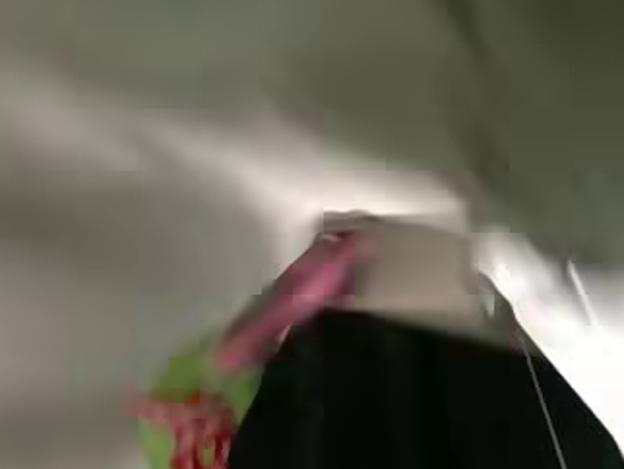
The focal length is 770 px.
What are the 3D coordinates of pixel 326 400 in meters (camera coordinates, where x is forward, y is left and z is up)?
(0.066, -0.001, -0.014)

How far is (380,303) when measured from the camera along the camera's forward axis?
7.7cm

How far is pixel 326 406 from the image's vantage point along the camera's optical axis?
0.217ft

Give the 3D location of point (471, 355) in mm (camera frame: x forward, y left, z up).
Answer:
(70, -15, -11)

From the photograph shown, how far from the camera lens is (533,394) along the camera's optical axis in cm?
6.7

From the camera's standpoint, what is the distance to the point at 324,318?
7.4cm

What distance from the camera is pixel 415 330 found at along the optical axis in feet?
0.242

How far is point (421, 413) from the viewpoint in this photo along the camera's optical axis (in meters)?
0.068

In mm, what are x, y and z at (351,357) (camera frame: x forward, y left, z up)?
(70, -4, -11)

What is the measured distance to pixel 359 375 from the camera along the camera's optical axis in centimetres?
6.9

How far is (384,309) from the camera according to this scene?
0.076 metres

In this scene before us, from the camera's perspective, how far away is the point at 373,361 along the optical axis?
0.070 m
